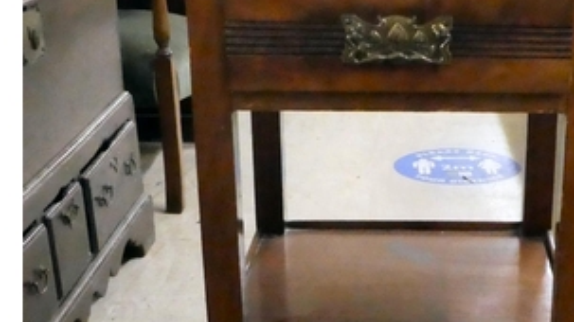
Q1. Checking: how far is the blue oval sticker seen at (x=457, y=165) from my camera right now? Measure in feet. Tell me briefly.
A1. Somewhere near 10 feet.

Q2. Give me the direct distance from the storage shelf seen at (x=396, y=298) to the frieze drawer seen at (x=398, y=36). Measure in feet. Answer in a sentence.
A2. The distance is about 1 foot.

